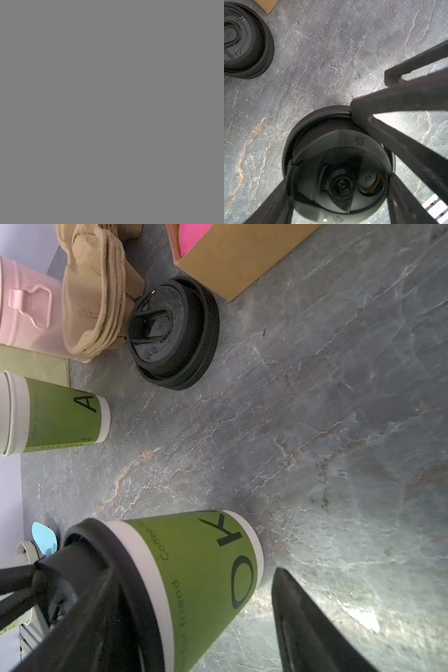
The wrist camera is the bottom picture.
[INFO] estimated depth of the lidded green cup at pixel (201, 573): 5 inches
